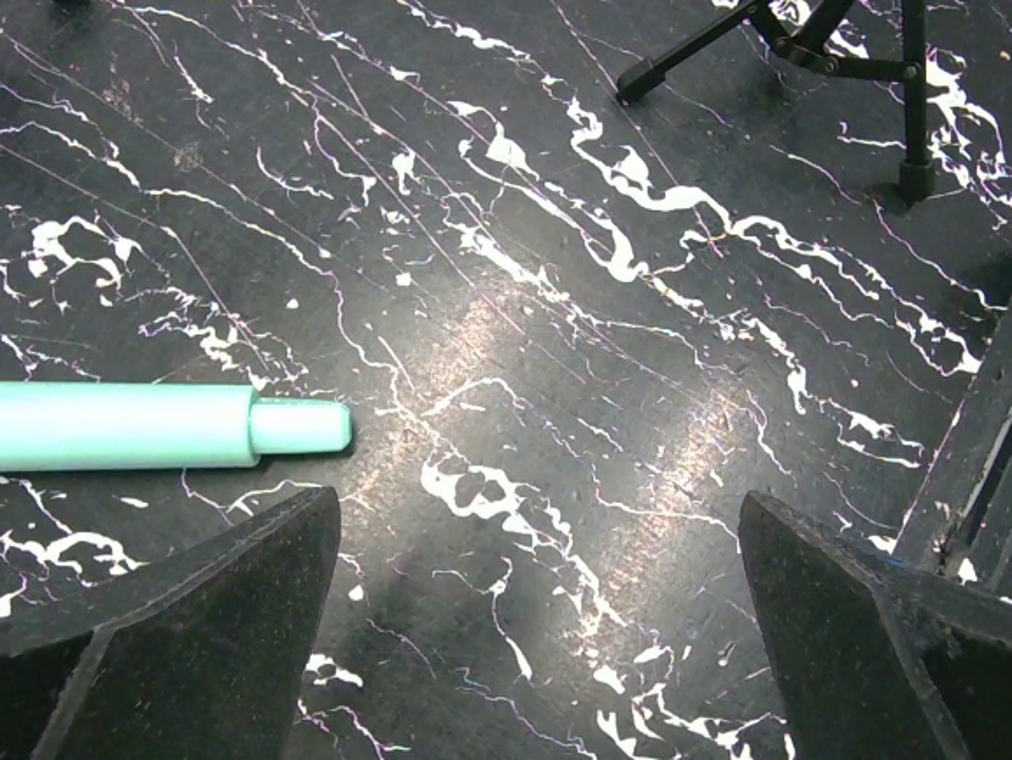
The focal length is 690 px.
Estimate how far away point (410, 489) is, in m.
0.290
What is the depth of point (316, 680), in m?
0.271
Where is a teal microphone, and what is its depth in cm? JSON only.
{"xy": [56, 426], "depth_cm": 24.4}
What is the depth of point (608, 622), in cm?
29.3
